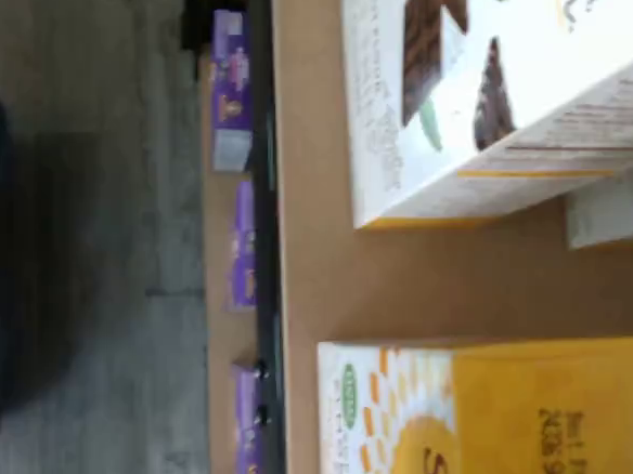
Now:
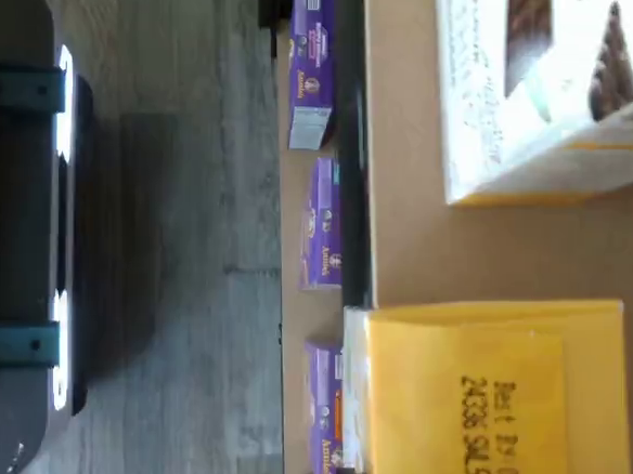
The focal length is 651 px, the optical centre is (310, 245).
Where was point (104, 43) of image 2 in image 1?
[19, 61]
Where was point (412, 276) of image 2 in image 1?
[323, 298]
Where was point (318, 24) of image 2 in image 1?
[239, 48]
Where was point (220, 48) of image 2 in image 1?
[142, 68]
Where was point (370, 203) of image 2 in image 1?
[282, 227]
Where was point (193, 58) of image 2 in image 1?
[113, 78]
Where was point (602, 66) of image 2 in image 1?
[484, 99]
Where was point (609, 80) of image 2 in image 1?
[490, 112]
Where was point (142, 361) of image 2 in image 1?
[59, 390]
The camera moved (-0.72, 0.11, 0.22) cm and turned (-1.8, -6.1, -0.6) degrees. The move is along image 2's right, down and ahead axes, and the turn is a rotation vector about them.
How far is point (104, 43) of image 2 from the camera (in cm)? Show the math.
Match in image 1: (19, 61)
Lens distortion: small
With the camera's turn undone = (19, 61) rotated by (1.8, 6.1, 0.6) degrees = (98, 44)
Shift in x = 98 − 104 = -6 px, too small to triangulate
Depth ≈ 102.1 cm
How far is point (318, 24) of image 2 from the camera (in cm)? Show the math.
Match in image 1: (239, 48)
Lens distortion: small
With the camera's turn undone = (239, 48) rotated by (1.8, 6.1, 0.6) degrees = (310, 26)
Shift in x = 310 − 318 = -8 px, too small to triangulate
Depth ≈ 74.7 cm
